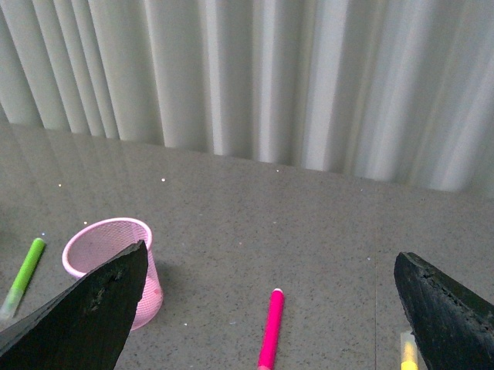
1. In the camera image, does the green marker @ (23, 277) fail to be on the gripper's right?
yes
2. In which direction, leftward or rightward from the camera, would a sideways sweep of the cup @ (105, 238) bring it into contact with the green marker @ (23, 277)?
leftward
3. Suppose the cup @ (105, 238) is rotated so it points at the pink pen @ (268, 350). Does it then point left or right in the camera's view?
right
